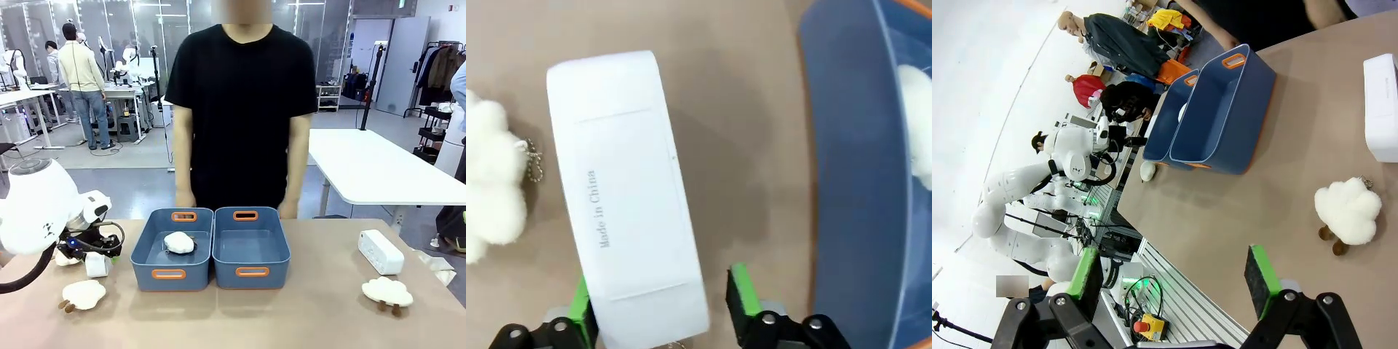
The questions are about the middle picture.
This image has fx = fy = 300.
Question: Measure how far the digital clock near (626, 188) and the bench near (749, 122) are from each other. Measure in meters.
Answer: Best guess: 0.11 m.

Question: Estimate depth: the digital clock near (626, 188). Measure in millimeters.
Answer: Estimated at 119 mm.

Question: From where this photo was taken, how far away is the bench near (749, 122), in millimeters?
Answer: The bench near (749, 122) sits about 192 mm away.

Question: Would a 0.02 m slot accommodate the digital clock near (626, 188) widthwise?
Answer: nope

